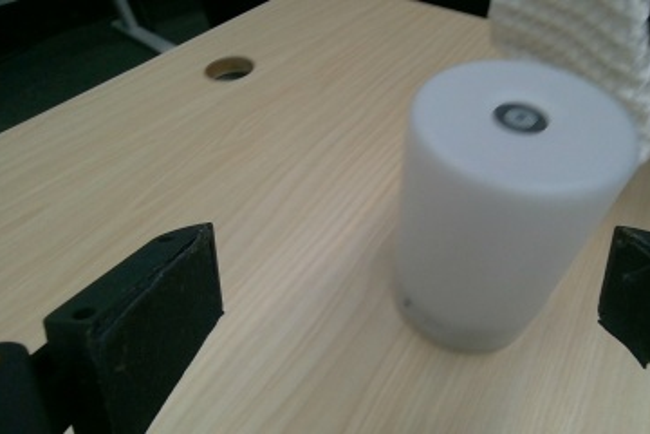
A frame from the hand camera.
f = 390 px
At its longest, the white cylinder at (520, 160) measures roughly 13.7 cm.
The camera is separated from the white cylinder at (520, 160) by 12.7 cm.
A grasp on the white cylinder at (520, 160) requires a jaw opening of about 7.6 cm.
